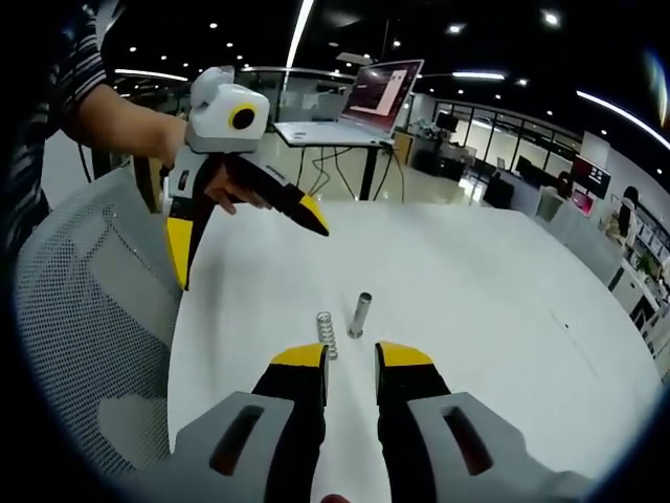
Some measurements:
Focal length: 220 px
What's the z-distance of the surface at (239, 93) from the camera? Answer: approximately 14.2 cm
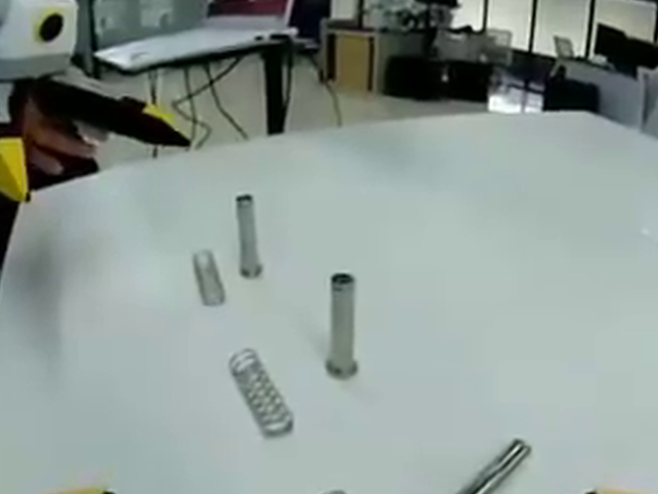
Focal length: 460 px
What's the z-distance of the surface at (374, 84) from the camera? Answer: approximately 461.7 cm
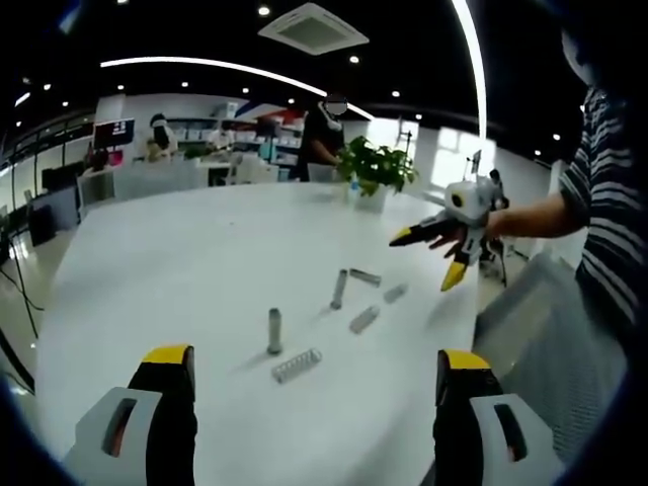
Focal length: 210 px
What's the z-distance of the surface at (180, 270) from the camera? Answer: approximately 30.9 cm
